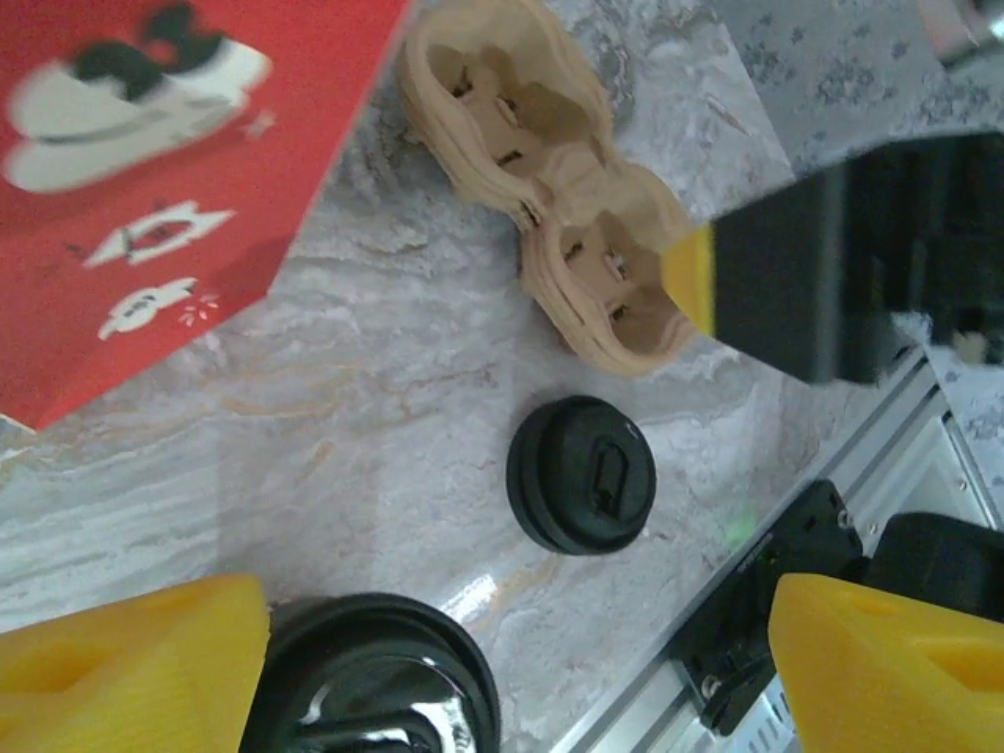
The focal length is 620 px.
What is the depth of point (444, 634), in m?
0.195
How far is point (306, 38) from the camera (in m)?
0.105
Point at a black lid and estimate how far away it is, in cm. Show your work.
Position in the image: (581, 474)
Opposite edges: (581, 397), (581, 554)
Size in the image = 554 - 397 = 157 px
True size ~ 8.5 cm
Distance = focal length * true size / size in the image = 620 * 8.5 / 157 = 33.6 cm
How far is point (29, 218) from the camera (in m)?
0.106
